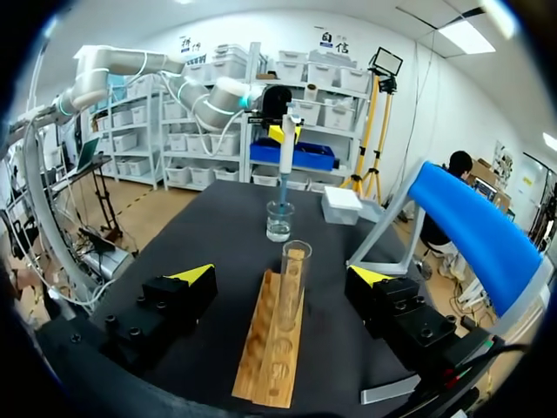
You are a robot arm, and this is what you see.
Find the distance between point (221, 98) and the tube at (294, 273). Measure in mm.
505 mm
Find the distance between point (170, 81) and point (322, 324). Measure in mm.
892 mm
Find the distance between point (399, 125) and point (197, 103). Measure in mm.
2395 mm
Find the distance between point (173, 210) and point (194, 83). Measure in mm.
1679 mm
Is the tube at (294, 273) or point (194, 83) the nearer one?
the tube at (294, 273)
How far does point (173, 210) lie from the point of view of this shot (mm)?
1820 mm
farther from camera: point (221, 98) or point (322, 324)?
point (221, 98)
What depth would a depth sensor at the camera report for point (170, 81) (mm)?
507 mm
